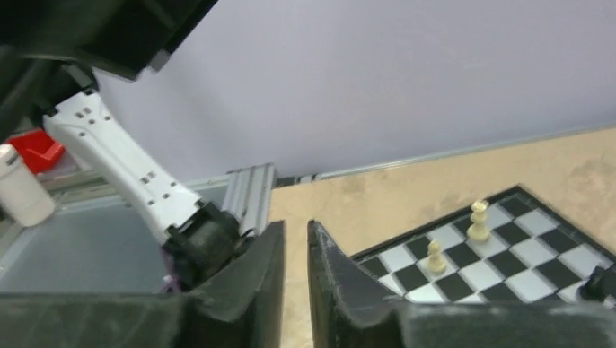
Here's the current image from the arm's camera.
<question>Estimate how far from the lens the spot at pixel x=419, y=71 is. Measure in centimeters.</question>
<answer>65.0 centimeters</answer>
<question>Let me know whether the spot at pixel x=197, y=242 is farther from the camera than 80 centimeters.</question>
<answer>nope</answer>
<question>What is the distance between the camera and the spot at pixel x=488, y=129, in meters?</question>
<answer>0.712 meters</answer>
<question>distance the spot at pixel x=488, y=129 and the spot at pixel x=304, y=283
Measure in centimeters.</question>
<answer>44.0 centimeters</answer>
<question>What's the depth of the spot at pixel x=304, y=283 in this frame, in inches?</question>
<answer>21.0 inches</answer>
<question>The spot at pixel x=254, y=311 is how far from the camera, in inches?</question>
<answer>2.7 inches</answer>
